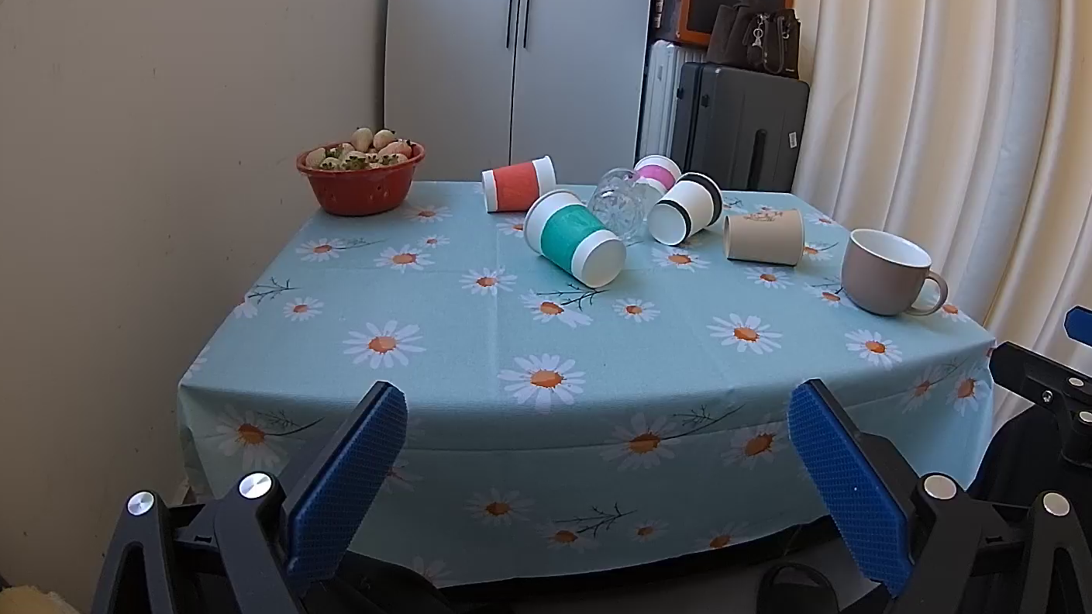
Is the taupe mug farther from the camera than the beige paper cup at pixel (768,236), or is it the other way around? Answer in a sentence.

Of the two, the taupe mug and the beige paper cup at pixel (768,236), the farther is the beige paper cup.

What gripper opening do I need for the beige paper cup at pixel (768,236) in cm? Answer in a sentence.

The beige paper cup at pixel (768,236) has a width of 5.9 centimetres.

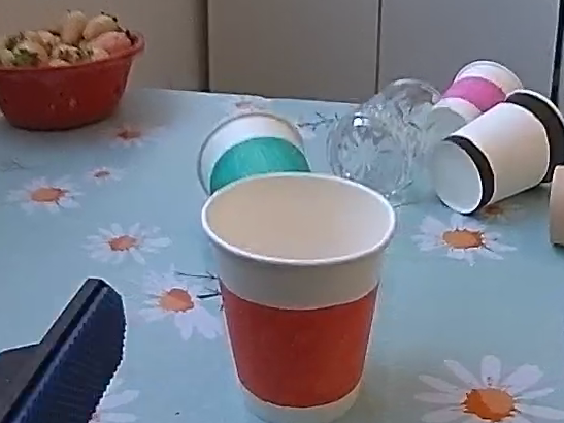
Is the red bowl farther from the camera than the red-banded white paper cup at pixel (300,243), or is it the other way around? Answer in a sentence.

Of the two, the red bowl and the red-banded white paper cup at pixel (300,243), the farther is the red bowl.

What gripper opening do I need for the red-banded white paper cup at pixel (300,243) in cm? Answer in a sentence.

The red-banded white paper cup at pixel (300,243) has a width of 6.0 centimetres.

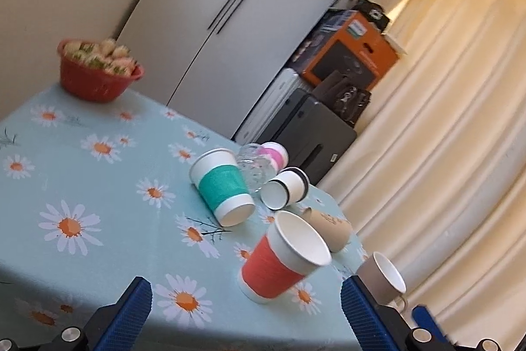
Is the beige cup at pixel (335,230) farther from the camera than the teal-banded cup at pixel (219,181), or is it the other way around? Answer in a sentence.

Of the two, the beige cup at pixel (335,230) and the teal-banded cup at pixel (219,181), the farther is the beige cup.

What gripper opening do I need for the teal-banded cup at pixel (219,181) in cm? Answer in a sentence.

The teal-banded cup at pixel (219,181) has a width of 6.2 centimetres.

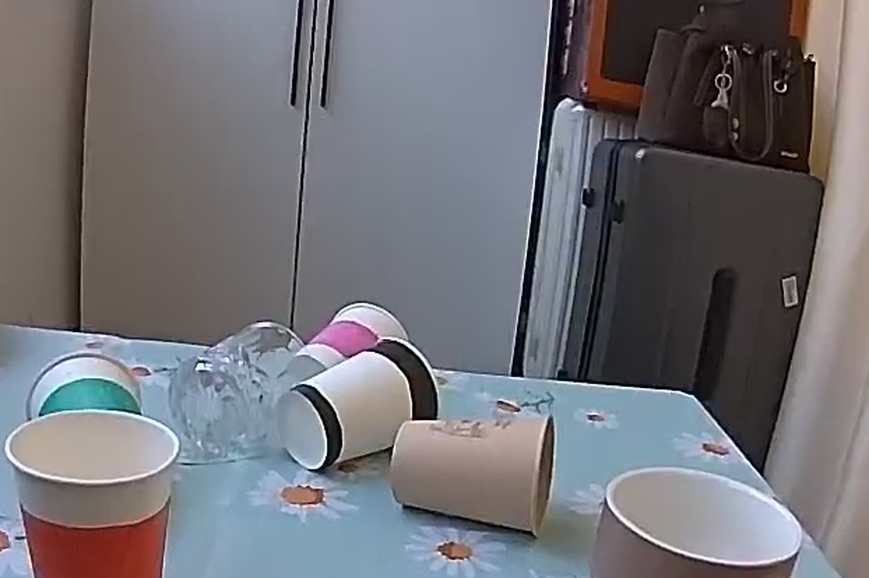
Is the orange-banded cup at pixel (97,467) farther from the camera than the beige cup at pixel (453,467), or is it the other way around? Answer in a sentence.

Of the two, the orange-banded cup at pixel (97,467) and the beige cup at pixel (453,467), the farther is the beige cup.

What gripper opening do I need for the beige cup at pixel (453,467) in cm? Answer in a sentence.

The beige cup at pixel (453,467) has a width of 5.7 centimetres.

